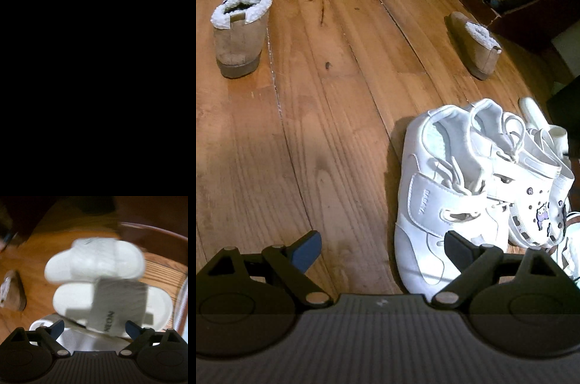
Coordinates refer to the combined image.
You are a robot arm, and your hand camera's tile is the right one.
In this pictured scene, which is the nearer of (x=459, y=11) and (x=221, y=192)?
(x=221, y=192)

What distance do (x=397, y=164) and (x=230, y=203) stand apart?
0.711 ft

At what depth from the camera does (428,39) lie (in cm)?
39.3

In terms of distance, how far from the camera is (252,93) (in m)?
0.229

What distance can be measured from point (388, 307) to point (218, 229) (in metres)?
0.227

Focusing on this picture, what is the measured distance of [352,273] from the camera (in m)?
0.241

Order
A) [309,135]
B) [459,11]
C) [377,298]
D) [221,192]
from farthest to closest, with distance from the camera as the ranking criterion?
[459,11]
[309,135]
[221,192]
[377,298]

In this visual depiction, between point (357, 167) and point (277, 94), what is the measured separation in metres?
0.147

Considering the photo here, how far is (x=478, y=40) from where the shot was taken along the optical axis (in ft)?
1.147

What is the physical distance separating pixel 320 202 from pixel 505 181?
240mm

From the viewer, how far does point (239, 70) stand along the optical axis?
0.690 ft

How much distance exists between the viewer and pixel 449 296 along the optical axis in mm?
63

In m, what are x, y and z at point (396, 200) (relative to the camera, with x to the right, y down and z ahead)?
(0.010, 0.010, 0.282)

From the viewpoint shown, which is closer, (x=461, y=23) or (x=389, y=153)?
(x=389, y=153)

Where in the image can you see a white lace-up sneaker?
(441,192)

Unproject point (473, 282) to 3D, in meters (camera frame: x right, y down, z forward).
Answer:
(0.030, 0.032, 0.069)

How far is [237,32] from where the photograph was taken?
16.2 cm

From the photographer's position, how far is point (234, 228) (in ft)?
0.644
